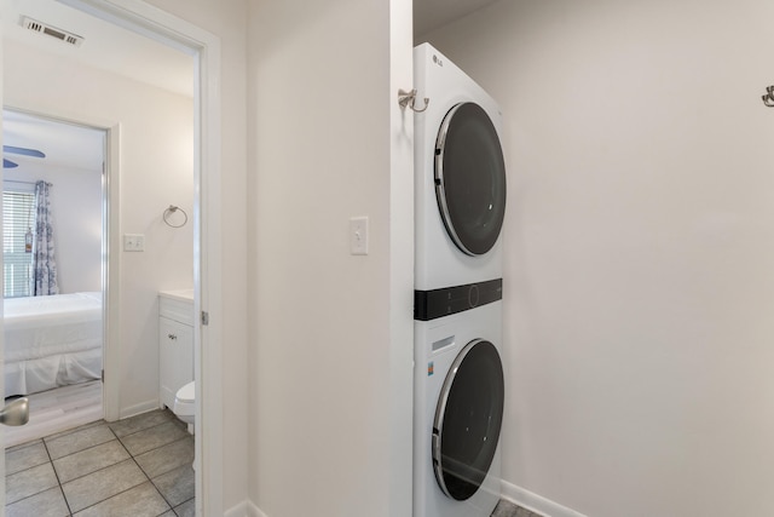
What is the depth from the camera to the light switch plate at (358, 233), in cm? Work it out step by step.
Edge pixels: (359, 216), (358, 255)
True size across the view ≈ 12.1 cm
Size in the image = √((359 - 358)² + (255 - 216)²) = 39 px
Focal length ≈ 350 px
Depth = focal length × true size / size in the image = 350 × 12.1 / 39 = 108.6 cm
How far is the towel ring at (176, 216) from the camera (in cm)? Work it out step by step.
Edge pixels: (162, 216), (188, 216)
True size across the view ≈ 20.4 cm
Size in the image = 188 - 162 = 26 px
Depth = focal length × true size / size in the image = 350 × 20.4 / 26 = 274.6 cm
